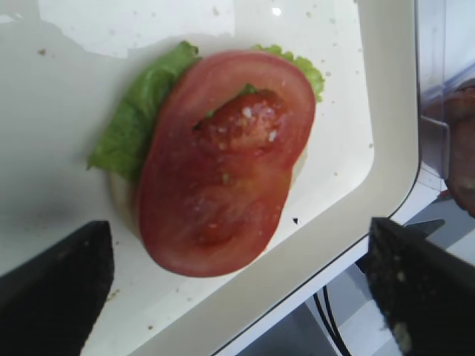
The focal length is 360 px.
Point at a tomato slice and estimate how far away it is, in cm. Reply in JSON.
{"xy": [215, 185], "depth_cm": 13.6}
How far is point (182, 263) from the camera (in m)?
0.14
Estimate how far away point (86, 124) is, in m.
0.13
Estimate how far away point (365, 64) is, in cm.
18.8
